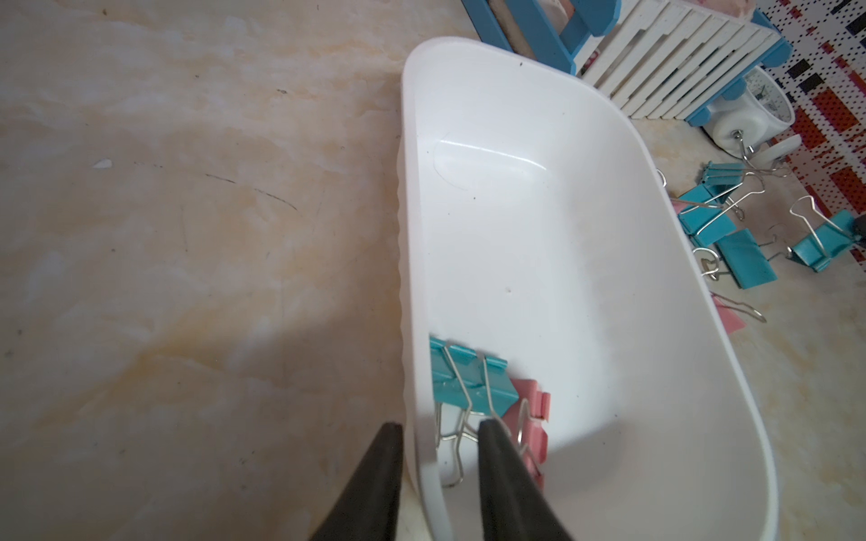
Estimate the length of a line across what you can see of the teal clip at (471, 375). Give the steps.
Actual size ~ 2.8 cm
Endpoints: (462, 408), (478, 354)
Size in pixels = sqrt((478 - 462)**2 + (408 - 354)**2) = 56 px
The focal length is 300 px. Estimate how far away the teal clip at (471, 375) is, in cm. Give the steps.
Depth = focal length * actual size / size in pixels = 300 * 2.8 / 56 = 15.0 cm
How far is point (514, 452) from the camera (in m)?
0.08
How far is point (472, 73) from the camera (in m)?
0.19
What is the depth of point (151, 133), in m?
0.16
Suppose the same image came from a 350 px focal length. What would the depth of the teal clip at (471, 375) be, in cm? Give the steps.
Depth = focal length * actual size / size in pixels = 350 * 2.8 / 56 = 17.5 cm
